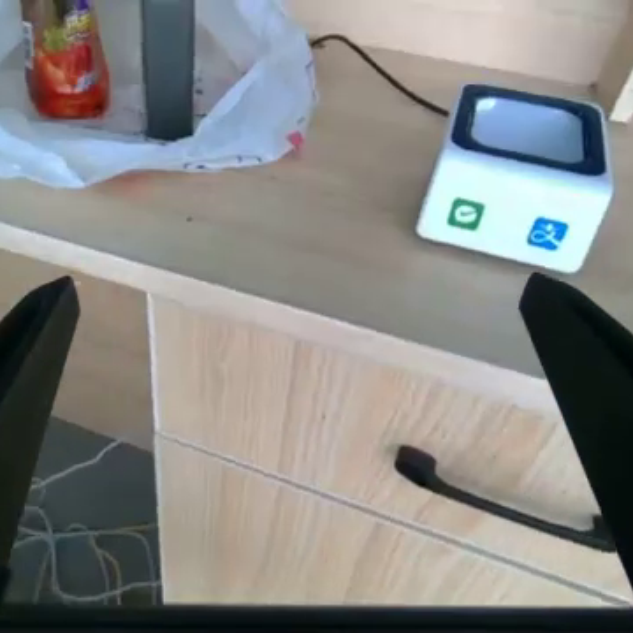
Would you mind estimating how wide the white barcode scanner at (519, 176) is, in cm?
9.1 cm.
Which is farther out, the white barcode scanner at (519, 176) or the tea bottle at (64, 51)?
The tea bottle.
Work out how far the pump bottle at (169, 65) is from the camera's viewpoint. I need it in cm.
38.7 cm.
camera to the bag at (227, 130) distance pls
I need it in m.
0.358 m.
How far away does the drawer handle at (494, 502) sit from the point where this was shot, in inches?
13.3 in.
